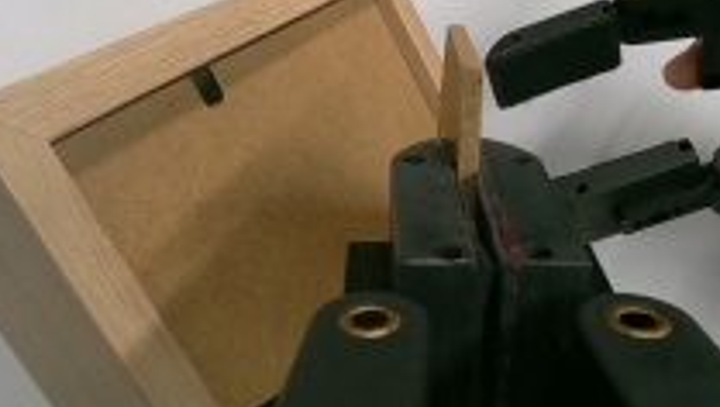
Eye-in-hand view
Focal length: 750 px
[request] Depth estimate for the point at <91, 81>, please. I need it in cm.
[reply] 9 cm
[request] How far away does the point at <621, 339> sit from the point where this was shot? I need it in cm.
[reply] 7 cm
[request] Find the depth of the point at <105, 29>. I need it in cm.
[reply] 24 cm
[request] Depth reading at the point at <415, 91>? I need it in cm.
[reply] 19 cm
